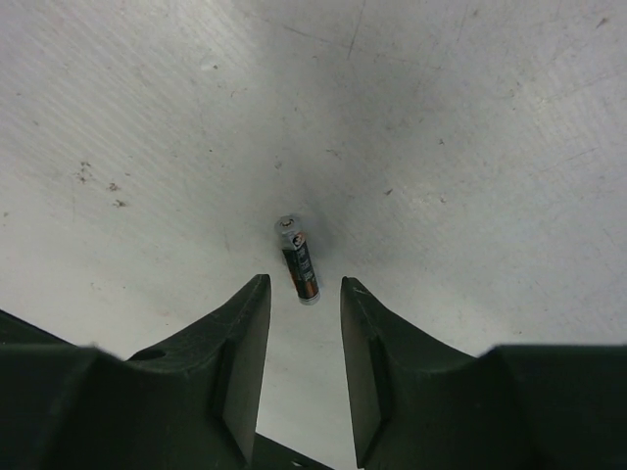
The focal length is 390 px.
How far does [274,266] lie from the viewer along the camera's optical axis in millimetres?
167

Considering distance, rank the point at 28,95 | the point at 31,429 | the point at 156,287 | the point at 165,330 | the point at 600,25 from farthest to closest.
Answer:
1. the point at 165,330
2. the point at 156,287
3. the point at 28,95
4. the point at 600,25
5. the point at 31,429

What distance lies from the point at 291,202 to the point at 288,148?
22 millimetres

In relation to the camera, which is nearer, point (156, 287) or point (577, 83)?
point (577, 83)

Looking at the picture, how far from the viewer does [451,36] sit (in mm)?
104

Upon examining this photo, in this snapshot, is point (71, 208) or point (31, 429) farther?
point (71, 208)

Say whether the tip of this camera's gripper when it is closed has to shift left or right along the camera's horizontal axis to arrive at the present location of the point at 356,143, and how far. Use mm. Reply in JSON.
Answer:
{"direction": "right", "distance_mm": 18}

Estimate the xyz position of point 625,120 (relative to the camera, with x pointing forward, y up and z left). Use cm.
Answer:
(11.6, 3.4, -9.5)

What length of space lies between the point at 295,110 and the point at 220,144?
2.8cm

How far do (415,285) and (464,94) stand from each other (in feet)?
0.28

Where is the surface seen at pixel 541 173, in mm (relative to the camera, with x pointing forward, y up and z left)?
(129, 20, -78)

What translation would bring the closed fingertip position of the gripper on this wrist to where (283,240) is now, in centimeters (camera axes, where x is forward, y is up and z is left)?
(0.1, 1.6, 0.8)

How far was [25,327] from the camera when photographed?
0.21 meters

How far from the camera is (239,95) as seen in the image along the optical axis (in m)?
0.12

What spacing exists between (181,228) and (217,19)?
8.1 cm

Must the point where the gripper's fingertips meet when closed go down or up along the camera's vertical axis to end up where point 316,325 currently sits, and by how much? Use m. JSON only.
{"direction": "down", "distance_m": 0.027}

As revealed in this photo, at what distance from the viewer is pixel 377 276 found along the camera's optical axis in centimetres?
16.6

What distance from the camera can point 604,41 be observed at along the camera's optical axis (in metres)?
0.10

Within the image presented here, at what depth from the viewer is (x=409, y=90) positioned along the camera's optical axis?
11.4cm

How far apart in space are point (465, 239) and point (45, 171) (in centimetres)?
16.1

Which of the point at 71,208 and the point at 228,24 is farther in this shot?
the point at 71,208

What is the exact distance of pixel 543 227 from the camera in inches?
5.67

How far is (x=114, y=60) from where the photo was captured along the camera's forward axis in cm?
11.4

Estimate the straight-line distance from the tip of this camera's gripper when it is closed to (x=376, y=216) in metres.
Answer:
0.04

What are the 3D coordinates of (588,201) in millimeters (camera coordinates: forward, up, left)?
(135, 12, -98)

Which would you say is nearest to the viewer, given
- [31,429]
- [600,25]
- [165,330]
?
[31,429]

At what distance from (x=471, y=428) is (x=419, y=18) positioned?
101mm
